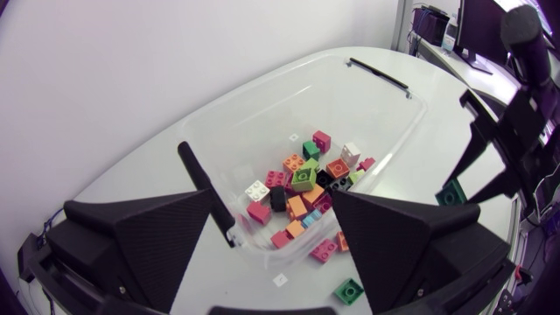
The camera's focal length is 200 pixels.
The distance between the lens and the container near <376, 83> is 0.262 meters.
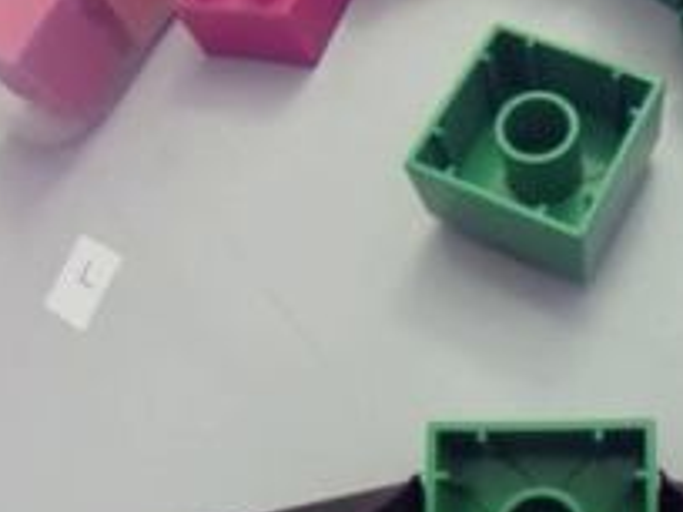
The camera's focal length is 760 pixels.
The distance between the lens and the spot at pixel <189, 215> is 0.160 meters.
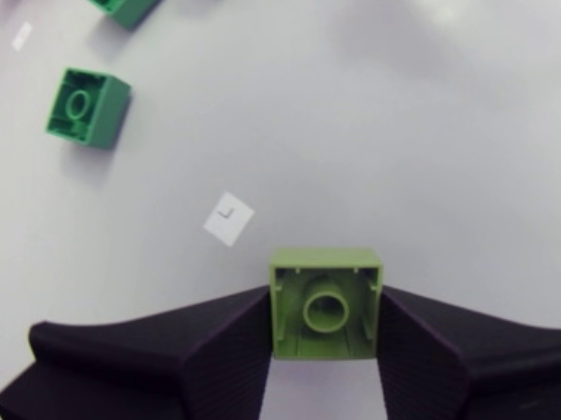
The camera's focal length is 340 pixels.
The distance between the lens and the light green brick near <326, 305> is 0.099 meters.
